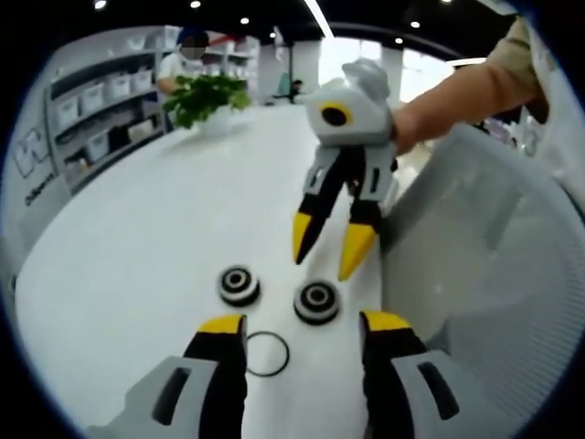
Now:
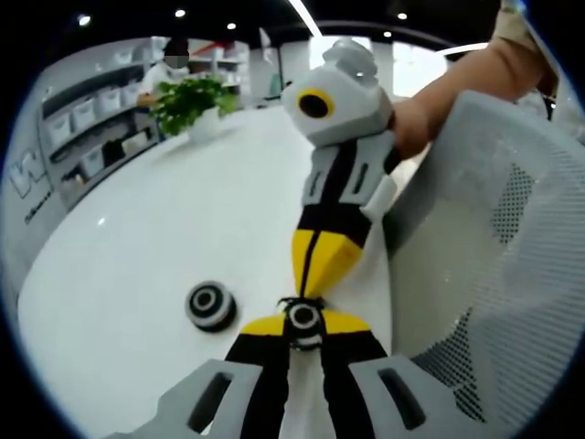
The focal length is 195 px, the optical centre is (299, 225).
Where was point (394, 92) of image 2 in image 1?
[400, 98]
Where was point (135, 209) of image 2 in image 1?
[151, 198]
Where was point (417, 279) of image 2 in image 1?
[410, 272]
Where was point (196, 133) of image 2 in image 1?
[209, 127]
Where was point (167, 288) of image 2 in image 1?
[192, 270]
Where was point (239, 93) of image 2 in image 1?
[247, 88]
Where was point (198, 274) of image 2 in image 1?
[223, 259]
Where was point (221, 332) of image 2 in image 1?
[246, 307]
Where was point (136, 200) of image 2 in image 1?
[151, 189]
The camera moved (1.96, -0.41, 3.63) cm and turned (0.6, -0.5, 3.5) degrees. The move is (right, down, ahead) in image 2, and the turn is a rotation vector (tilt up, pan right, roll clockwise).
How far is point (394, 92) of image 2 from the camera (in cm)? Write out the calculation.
In image 1: (400, 98)
Lens distortion: too large to triangulate
Depth ~ 345.0 cm
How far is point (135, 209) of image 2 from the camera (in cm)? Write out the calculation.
In image 1: (151, 198)
Lens distortion: too large to triangulate
Depth ~ 30.4 cm
